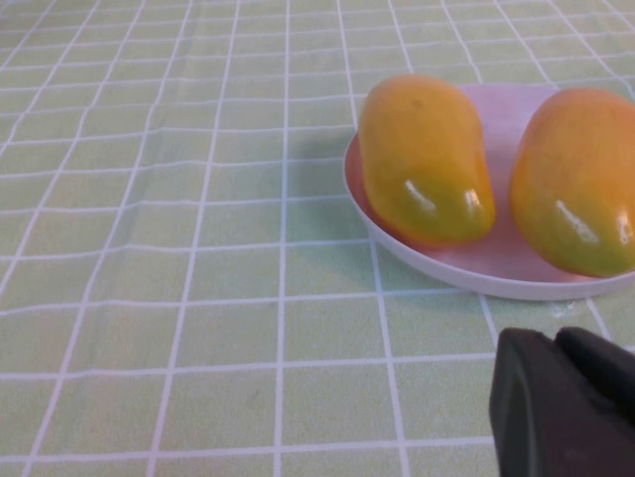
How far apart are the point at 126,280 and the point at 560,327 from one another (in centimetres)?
20.9

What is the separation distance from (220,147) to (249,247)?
0.340ft

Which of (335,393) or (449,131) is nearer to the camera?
(335,393)

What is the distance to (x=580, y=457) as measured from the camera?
0.069m

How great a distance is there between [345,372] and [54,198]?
0.709 feet

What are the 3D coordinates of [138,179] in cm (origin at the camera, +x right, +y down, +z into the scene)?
(-10.8, -4.2, 37.2)

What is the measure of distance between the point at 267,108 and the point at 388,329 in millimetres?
220

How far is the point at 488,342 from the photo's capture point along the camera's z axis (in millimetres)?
264

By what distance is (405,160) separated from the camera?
0.286m

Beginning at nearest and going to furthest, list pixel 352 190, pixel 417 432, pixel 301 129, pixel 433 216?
pixel 417 432, pixel 433 216, pixel 352 190, pixel 301 129

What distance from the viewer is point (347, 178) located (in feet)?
1.108

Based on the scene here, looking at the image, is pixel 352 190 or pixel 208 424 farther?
pixel 352 190

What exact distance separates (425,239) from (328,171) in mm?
105

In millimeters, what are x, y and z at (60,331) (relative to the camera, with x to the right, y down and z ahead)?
(-119, 40, 284)

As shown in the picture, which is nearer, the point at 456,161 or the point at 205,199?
the point at 456,161

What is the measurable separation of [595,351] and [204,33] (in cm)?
50.4

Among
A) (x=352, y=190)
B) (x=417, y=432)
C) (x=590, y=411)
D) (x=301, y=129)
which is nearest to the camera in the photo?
(x=590, y=411)

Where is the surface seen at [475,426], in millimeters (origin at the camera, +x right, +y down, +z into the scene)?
(63, 70, 234)

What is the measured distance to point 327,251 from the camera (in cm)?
31.4

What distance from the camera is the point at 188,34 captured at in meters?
0.535

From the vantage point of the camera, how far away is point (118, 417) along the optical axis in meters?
0.247

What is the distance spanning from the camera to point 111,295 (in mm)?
299

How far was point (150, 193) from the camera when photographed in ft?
1.182
